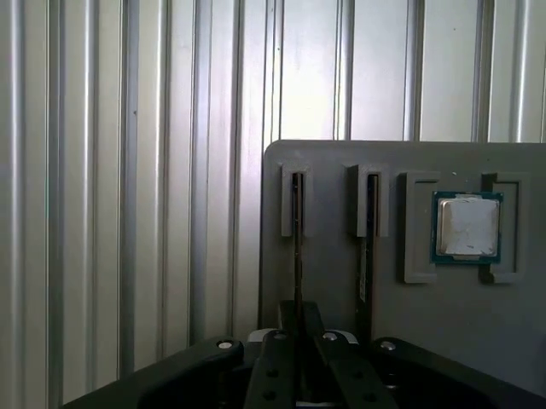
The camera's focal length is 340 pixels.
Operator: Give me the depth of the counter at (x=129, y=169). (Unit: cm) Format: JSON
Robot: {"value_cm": 18.6}
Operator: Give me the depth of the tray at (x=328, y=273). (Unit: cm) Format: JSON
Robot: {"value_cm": 18.3}
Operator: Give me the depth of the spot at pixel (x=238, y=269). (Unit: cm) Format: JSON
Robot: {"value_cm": 18.8}
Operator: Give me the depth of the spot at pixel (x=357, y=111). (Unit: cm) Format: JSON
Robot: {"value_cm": 18.6}
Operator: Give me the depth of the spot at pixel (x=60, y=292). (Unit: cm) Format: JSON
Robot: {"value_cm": 18.7}
